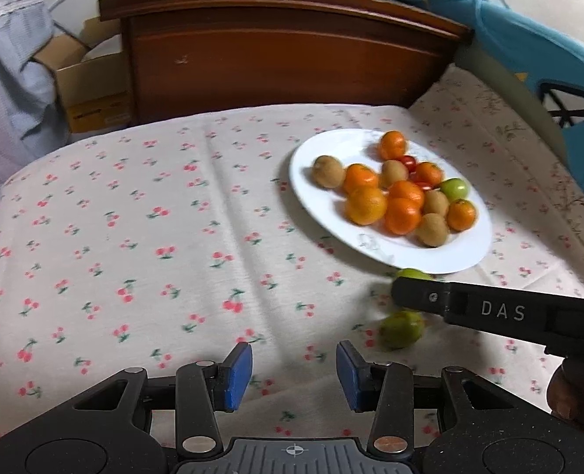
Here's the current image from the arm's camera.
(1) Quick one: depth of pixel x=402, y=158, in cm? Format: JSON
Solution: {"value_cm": 32.2}
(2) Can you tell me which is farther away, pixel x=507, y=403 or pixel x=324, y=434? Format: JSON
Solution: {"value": "pixel x=324, y=434"}
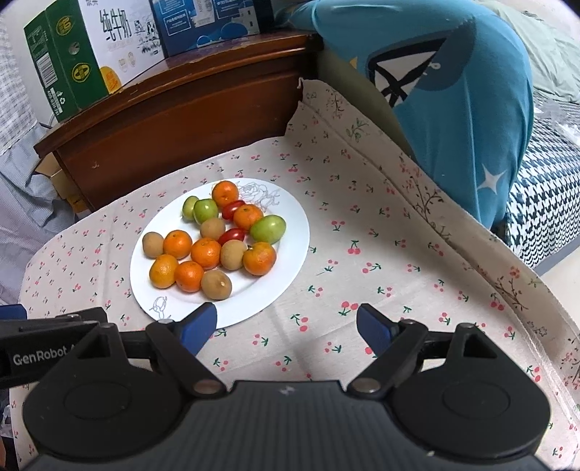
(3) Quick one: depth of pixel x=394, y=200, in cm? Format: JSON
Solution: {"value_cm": 26.1}
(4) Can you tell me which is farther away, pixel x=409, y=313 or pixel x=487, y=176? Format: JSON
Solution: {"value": "pixel x=409, y=313"}
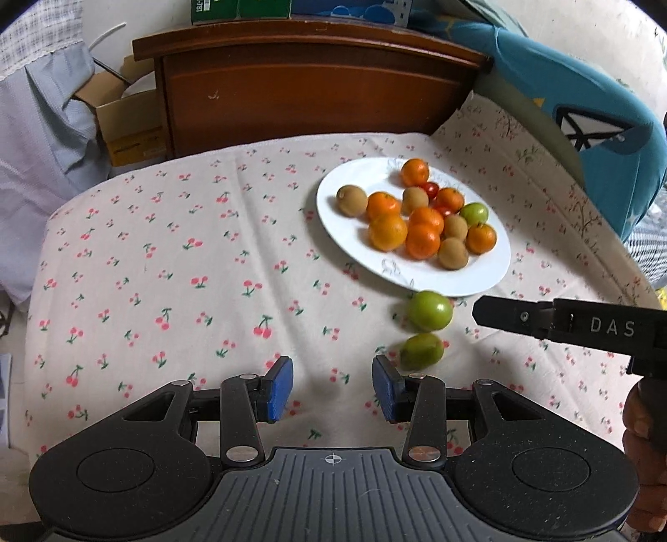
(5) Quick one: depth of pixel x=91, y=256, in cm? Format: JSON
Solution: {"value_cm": 22.6}
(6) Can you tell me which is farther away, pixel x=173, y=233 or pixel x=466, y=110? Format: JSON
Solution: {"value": "pixel x=466, y=110"}
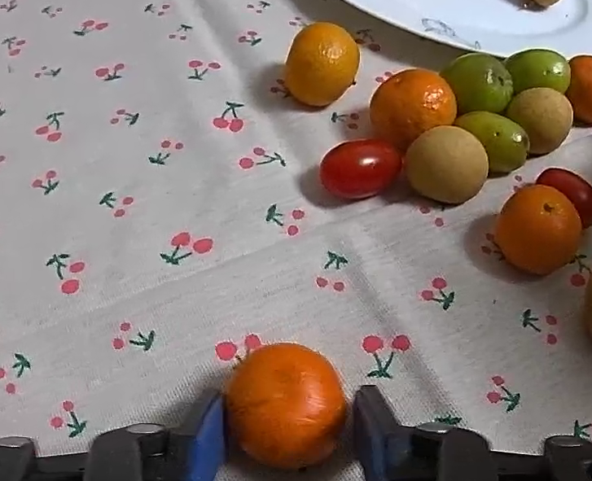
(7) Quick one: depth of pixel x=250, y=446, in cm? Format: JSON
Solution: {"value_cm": 14.7}
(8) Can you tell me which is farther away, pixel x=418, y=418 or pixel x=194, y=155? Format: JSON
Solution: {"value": "pixel x=194, y=155"}
